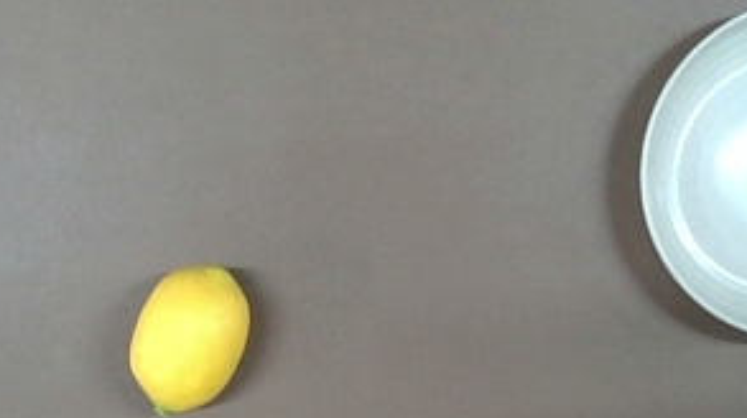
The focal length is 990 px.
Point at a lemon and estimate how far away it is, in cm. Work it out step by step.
Pixel: (192, 330)
Edge pixels: (164, 414), (213, 267)
Span in the image = sqrt((213 - 164)^2 + (414 - 267)^2) = 155 px
Real span ≈ 8.9 cm
Distance = focal length * real span / span in the image = 990 * 8.9 / 155 = 56.8 cm
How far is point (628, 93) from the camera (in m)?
0.590
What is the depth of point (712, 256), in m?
0.590
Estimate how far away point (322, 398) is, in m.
0.606
